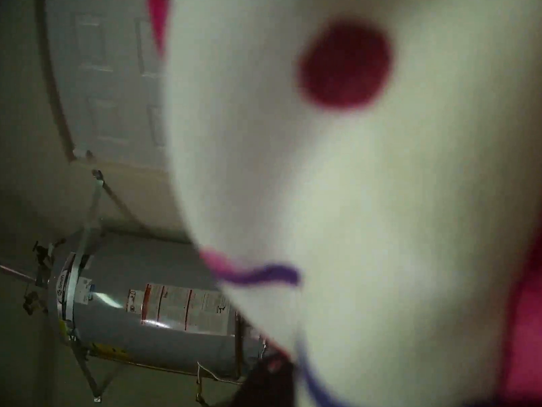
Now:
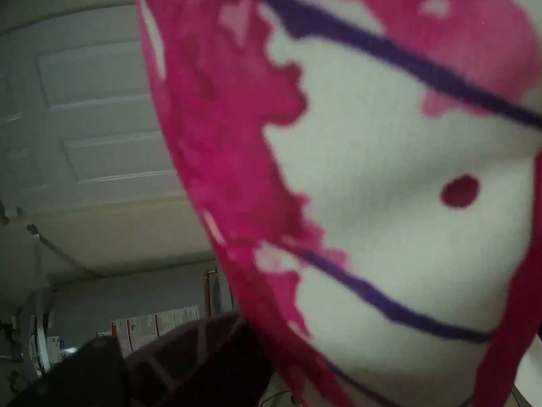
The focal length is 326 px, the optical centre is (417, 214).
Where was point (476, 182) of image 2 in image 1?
moved
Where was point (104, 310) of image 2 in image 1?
[144, 270]
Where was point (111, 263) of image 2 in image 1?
[166, 228]
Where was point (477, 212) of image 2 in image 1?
moved
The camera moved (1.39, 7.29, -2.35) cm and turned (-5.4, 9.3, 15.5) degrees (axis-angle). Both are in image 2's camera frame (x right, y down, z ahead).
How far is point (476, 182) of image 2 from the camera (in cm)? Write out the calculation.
Match in image 1: it moved, so can't triangulate
Depth by eye ≈ 4.6 cm
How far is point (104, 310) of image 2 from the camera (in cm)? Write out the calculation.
Match in image 1: (144, 270)
Lens distortion: too large to triangulate
Depth by eye ≈ 117.9 cm
